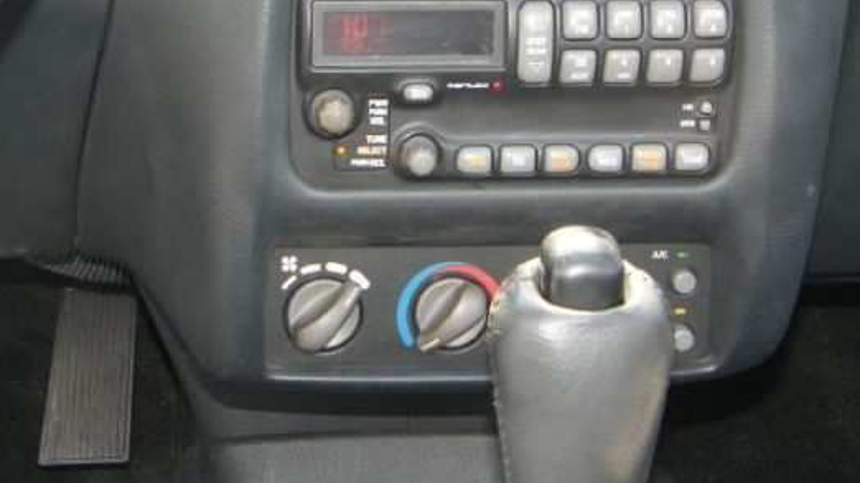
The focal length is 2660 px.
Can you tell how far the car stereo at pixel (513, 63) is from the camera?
Its depth is about 118.6 cm.
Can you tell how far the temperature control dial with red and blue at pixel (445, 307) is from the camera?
Its depth is about 123.1 cm.
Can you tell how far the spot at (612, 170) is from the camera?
Its depth is about 121.0 cm.
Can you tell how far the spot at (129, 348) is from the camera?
Its depth is about 156.7 cm.
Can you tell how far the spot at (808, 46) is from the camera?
Its depth is about 121.5 cm.
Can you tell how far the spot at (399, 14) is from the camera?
Its depth is about 118.5 cm.
